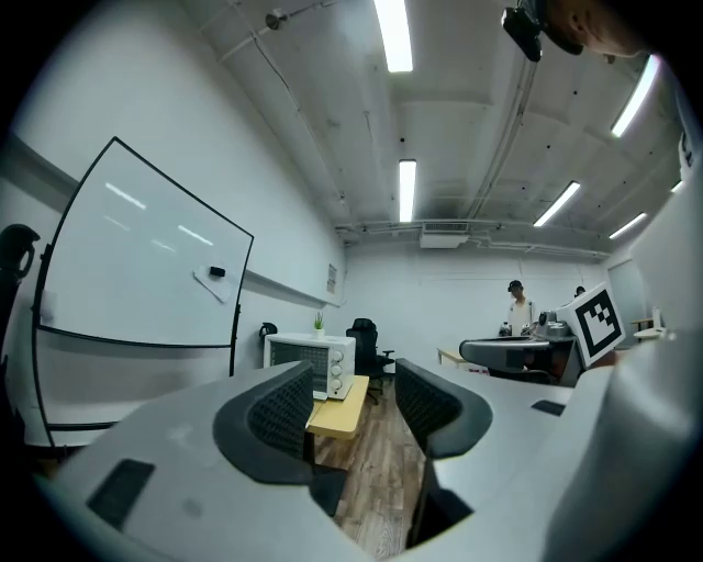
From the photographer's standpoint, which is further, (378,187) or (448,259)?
(448,259)

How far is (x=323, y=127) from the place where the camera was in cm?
158.3

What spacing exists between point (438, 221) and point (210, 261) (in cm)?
316.0

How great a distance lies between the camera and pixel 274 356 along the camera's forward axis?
0.75 metres

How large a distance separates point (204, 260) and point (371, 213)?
9.657 ft

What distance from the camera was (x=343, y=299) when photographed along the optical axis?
374.5cm

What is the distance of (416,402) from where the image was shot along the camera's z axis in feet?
0.22

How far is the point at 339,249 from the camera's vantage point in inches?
144.10

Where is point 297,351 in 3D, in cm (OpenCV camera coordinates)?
(-32.3, 40.5, 86.0)

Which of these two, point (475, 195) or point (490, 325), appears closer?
point (475, 195)

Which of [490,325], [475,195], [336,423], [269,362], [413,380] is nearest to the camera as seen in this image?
[413,380]

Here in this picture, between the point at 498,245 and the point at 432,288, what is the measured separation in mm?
1715

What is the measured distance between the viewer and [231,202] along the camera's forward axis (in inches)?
43.75

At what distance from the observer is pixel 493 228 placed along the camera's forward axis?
2.81 m

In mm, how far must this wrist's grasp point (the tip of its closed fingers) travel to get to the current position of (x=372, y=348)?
2589

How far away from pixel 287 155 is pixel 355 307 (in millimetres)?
3045

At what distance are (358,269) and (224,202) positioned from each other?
3055mm

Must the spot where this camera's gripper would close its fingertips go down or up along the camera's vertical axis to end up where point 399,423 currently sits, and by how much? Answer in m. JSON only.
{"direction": "down", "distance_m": 1.495}

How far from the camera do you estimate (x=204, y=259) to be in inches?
32.38

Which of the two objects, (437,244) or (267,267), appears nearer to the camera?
(267,267)

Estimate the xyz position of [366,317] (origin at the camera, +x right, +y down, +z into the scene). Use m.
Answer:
(0.251, 0.822, 3.518)

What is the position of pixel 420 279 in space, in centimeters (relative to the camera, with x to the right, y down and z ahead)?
(143.0, -1.1, 348.0)

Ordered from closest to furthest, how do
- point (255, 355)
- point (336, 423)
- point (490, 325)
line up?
point (336, 423), point (255, 355), point (490, 325)

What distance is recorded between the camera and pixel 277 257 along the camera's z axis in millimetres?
1722

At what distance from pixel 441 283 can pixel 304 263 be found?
280.5cm

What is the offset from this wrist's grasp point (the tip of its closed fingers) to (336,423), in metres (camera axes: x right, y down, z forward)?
(-0.067, 0.419, 0.332)

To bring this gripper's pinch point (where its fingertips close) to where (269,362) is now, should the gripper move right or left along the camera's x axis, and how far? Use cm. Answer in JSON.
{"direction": "left", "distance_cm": 42.6}
